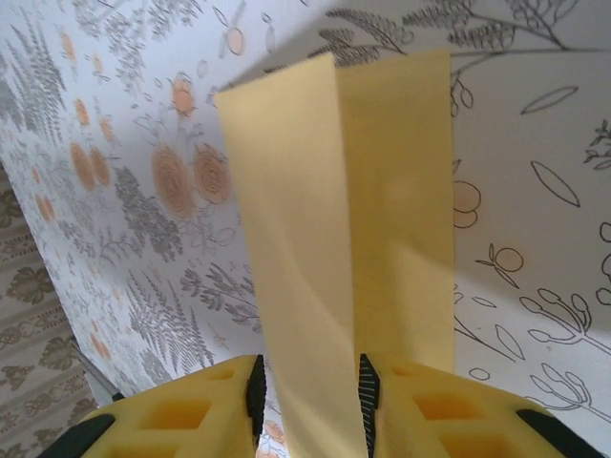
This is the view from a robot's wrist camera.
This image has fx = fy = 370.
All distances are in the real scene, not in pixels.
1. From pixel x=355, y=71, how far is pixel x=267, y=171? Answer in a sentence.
The Euclidean distance from pixel x=355, y=71 to pixel x=267, y=171 measures 5.2 cm.
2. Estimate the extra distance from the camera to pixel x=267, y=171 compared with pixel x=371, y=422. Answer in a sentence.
The additional distance from the camera to pixel x=267, y=171, beyond pixel x=371, y=422, is 5.6 cm.
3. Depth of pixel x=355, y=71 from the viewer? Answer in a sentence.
From the viewpoint of this photo, pixel x=355, y=71 is 10.9 cm away.
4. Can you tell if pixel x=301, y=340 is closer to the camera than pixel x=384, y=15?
No
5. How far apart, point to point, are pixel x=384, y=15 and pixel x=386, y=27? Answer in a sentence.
As the crow flies, pixel x=384, y=15 to pixel x=386, y=27 is 0.3 cm.
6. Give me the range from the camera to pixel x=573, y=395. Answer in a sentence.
Relative to the camera, pixel x=573, y=395 sits at a depth of 9.9 cm.
